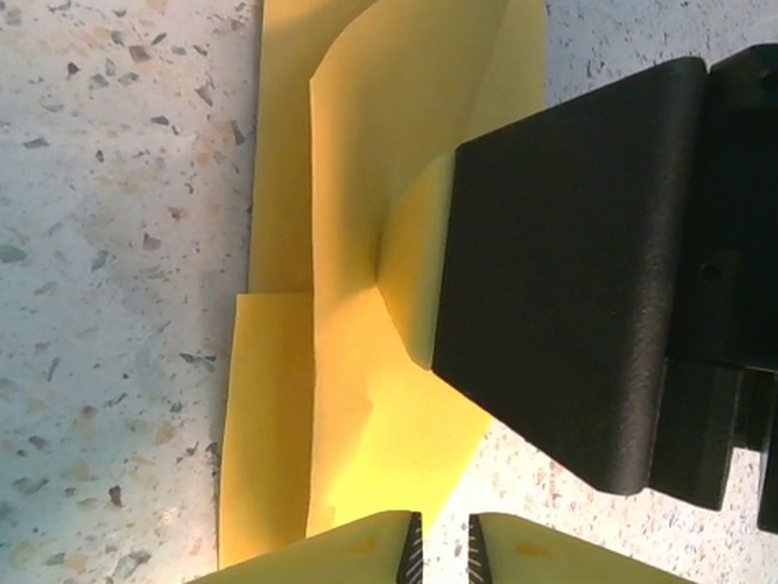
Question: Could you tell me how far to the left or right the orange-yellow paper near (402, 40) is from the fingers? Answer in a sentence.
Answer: The lateral shift required before the jaws line up with the orange-yellow paper is 11 millimetres to the left.

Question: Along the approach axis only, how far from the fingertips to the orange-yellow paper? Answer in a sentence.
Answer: Along the gripper's pointing direction, the orange-yellow paper lies ahead of the fingertips by 90 millimetres.

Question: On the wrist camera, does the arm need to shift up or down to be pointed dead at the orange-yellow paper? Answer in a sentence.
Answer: In the wrist camera frame, the gripper points at the orange-yellow paper by going up.

